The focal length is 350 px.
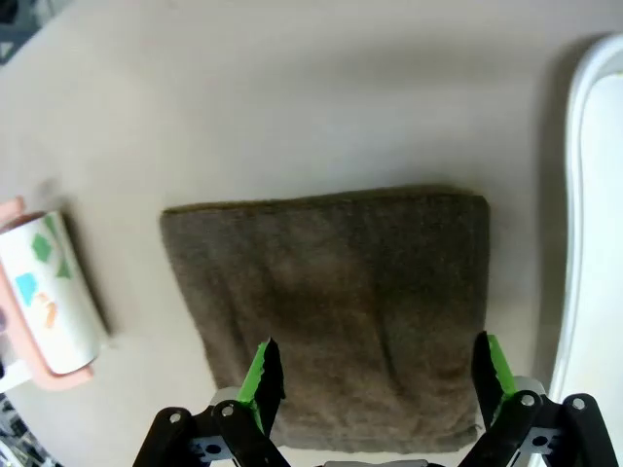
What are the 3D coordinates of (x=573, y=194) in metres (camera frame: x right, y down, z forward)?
(0.103, -0.019, 0.108)

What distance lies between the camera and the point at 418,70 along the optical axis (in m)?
0.13

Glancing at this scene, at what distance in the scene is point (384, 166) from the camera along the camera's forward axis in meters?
0.14

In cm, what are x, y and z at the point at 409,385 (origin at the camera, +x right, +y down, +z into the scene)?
(5.2, 7.1, 16.5)

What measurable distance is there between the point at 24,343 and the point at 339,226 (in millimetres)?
216

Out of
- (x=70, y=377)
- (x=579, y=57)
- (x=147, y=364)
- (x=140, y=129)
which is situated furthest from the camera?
(x=147, y=364)

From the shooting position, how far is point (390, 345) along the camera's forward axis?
16.1 cm

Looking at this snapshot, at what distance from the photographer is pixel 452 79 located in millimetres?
124

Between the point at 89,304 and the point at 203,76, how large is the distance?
0.566 ft

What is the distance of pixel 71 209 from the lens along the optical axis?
0.20 meters

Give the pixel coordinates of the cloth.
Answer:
[330, 302]

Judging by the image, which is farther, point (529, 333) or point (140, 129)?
point (140, 129)

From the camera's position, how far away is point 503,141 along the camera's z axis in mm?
126

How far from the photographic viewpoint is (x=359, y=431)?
0.600ft

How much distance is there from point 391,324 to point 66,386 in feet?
0.73

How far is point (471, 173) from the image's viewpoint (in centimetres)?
13.5

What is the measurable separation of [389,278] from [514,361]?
8.5 centimetres

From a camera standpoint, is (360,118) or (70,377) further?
(70,377)
